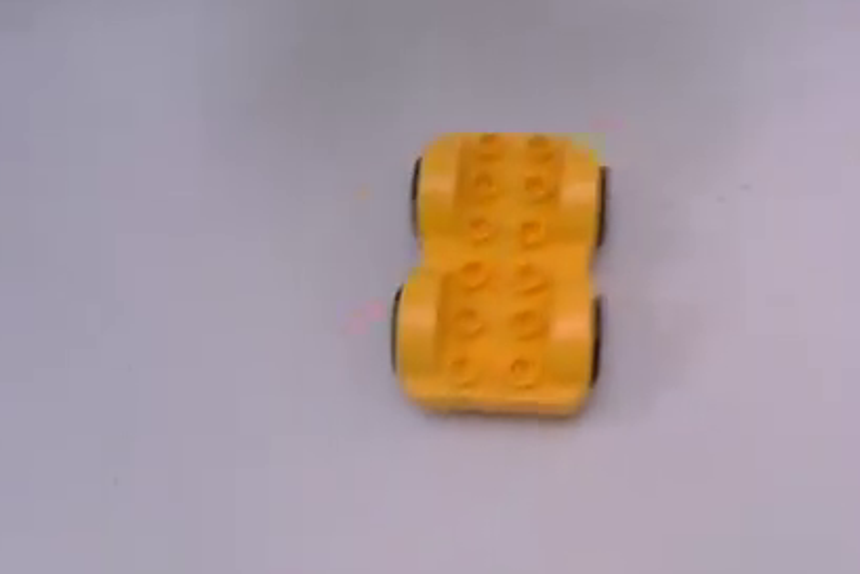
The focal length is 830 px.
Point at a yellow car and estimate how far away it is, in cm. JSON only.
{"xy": [499, 305], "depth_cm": 24.3}
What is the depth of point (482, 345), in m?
0.238
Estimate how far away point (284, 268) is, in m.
0.272
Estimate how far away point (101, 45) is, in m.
0.310
